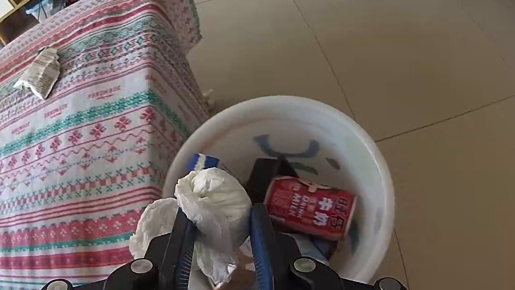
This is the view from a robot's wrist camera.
the red can grip opening	4.8 cm
